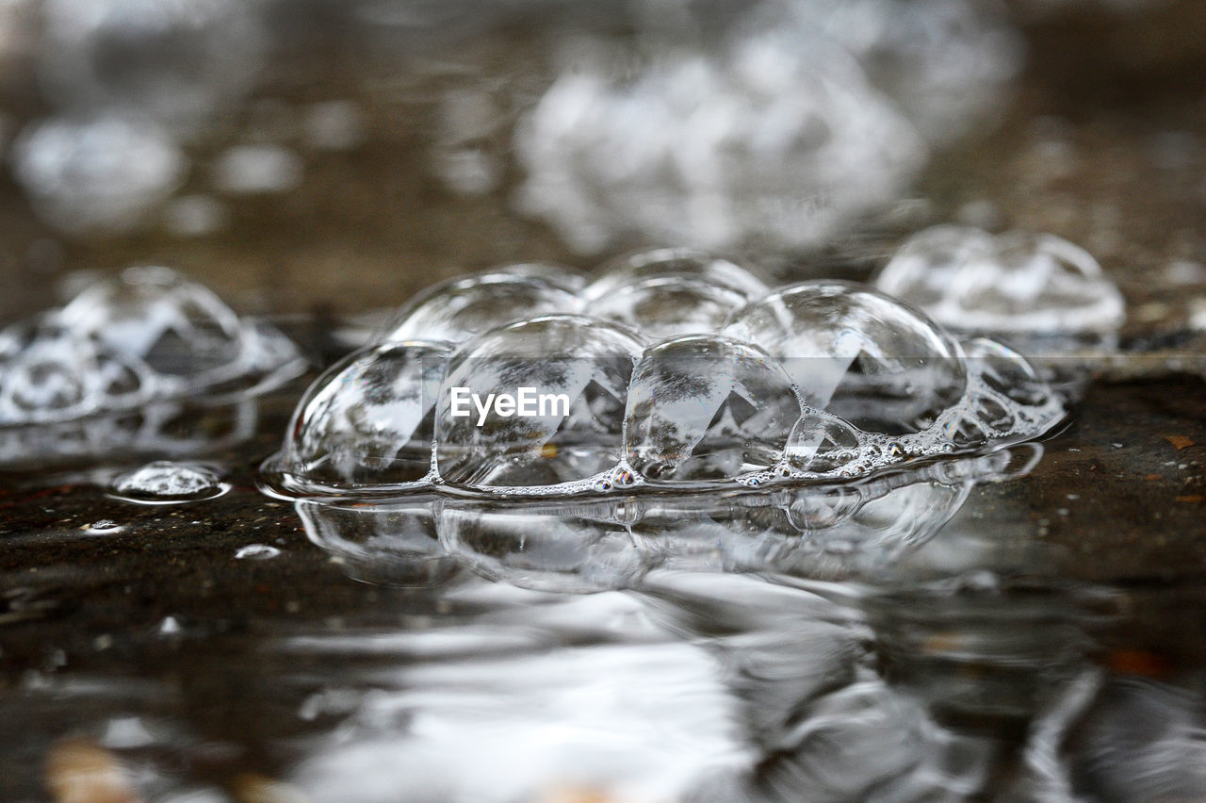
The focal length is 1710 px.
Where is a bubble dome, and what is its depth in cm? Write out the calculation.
Location: (649, 388)
Edge pixels: (300, 406), (1034, 376)
Apparent size = √((1034 - 300)² + (406 - 376)²) = 735 px
True size ≈ 7.8 cm
Distance from the camera = focal length · true size / apparent size = 1710 · 7.8 / 735 = 18.1 cm
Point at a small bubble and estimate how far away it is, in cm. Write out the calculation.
Location: (168, 483)
Edge pixels: (112, 484), (228, 486)
Apparent size = √((228 - 112)² + (486 - 484)²) = 116 px
True size ≈ 1.3 cm
Distance from the camera = focal length · true size / apparent size = 1710 · 1.3 / 116 = 19.2 cm
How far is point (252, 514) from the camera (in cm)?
18.0
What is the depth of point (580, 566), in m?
0.17
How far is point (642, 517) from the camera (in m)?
0.17
